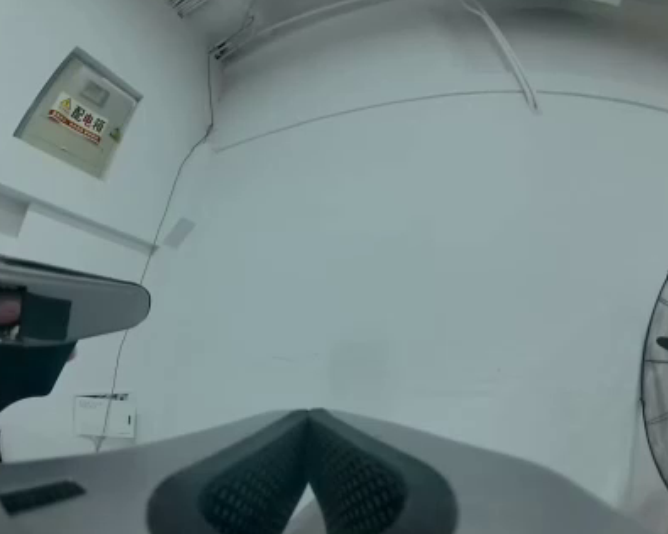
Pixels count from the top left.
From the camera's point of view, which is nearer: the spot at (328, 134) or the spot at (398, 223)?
The spot at (398, 223).
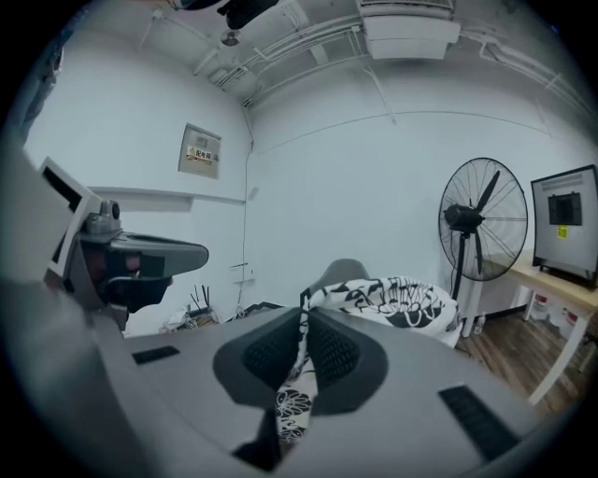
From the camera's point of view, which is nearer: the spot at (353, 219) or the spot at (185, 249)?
The spot at (185, 249).
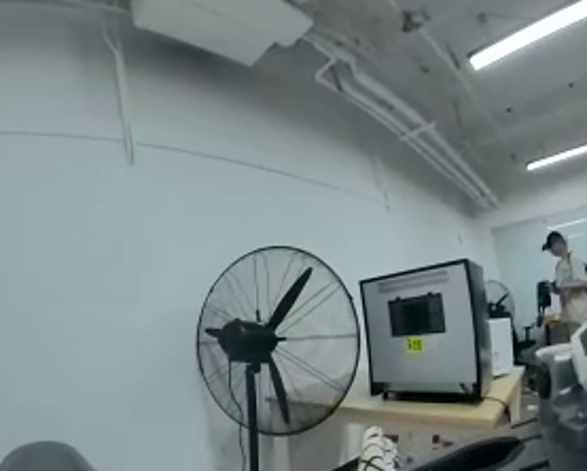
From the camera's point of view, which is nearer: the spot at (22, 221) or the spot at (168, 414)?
The spot at (22, 221).
